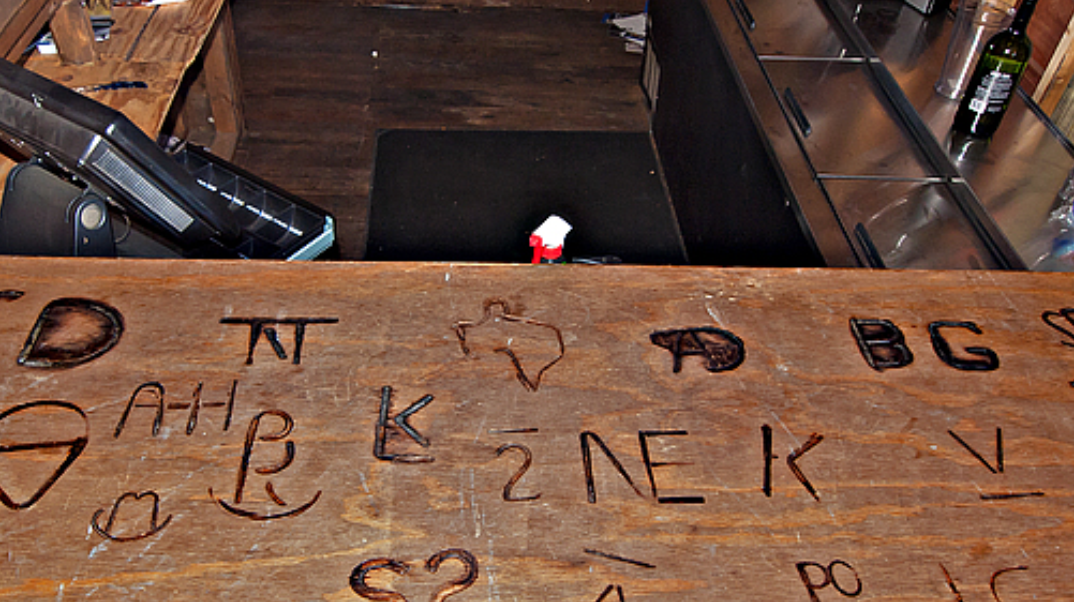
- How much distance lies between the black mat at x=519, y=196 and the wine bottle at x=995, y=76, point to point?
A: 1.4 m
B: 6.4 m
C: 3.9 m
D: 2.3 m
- A
